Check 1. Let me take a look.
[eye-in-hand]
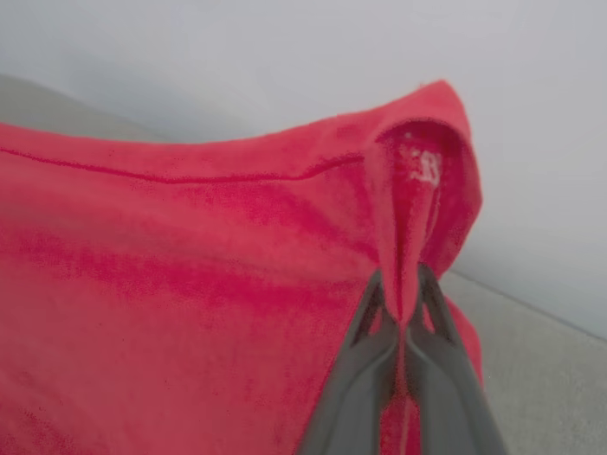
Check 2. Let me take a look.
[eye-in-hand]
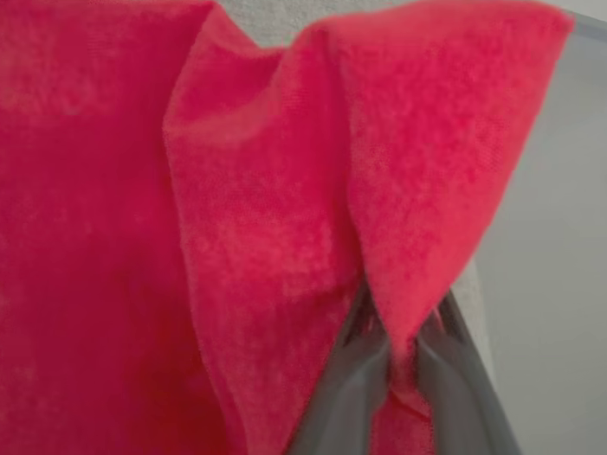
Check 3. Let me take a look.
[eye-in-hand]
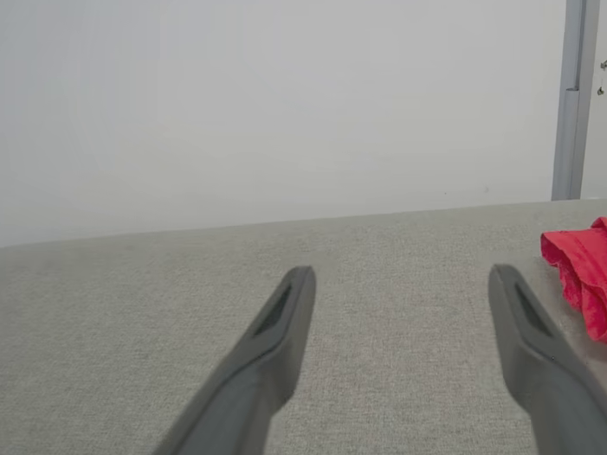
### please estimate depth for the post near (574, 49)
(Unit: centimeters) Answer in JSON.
{"estimate_cm": 53.8}

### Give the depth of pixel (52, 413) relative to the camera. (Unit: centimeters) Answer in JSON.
{"estimate_cm": 30.4}

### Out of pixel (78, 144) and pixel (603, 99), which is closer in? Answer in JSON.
{"estimate": "pixel (603, 99)"}

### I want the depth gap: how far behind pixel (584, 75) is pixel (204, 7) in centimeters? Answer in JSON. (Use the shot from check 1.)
{"estimate_cm": 15.9}

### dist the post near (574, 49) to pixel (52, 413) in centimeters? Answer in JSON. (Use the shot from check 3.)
{"estimate_cm": 69.6}

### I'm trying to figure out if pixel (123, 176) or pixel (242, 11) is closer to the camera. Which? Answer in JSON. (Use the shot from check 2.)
{"estimate": "pixel (123, 176)"}

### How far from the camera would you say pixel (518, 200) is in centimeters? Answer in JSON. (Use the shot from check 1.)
{"estimate_cm": 43.8}

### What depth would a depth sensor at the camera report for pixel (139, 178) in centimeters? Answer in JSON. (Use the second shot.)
{"estimate_cm": 17.6}

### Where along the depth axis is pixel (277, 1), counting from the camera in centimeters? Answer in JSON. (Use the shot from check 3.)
{"estimate_cm": 56.4}

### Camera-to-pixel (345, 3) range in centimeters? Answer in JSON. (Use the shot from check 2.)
{"estimate_cm": 25.1}

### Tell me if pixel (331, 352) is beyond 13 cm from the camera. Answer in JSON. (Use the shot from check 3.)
{"estimate": true}

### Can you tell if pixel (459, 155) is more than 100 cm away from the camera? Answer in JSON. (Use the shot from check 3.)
{"estimate": false}

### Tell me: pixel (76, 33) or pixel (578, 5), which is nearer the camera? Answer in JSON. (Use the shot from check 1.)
{"estimate": "pixel (578, 5)"}

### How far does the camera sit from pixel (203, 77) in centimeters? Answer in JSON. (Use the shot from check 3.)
{"estimate_cm": 62.9}

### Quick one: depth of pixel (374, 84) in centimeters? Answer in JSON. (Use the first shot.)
{"estimate_cm": 42.1}

